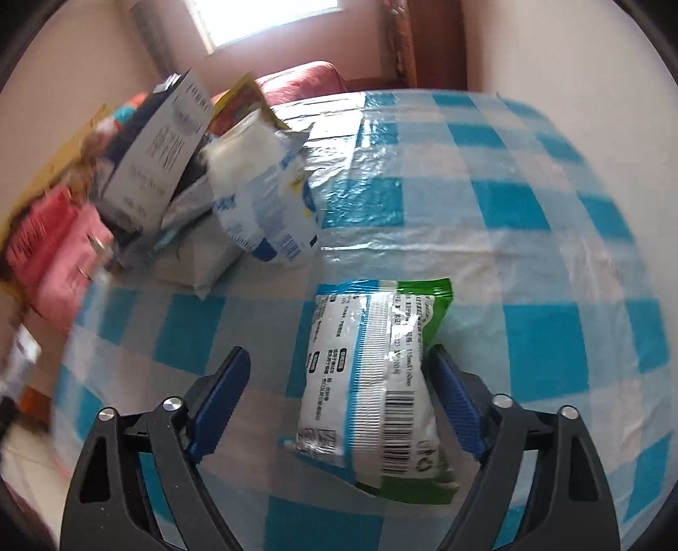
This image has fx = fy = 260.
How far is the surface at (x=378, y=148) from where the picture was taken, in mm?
I'd say 224 mm.

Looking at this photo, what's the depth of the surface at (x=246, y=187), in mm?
112 mm.

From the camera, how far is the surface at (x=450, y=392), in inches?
The surface at (x=450, y=392) sits about 3.3 in away.

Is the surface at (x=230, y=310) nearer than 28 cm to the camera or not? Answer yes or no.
Yes

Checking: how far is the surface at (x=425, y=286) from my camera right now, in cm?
The depth is 12.0 cm.

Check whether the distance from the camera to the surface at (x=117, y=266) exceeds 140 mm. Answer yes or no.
Yes

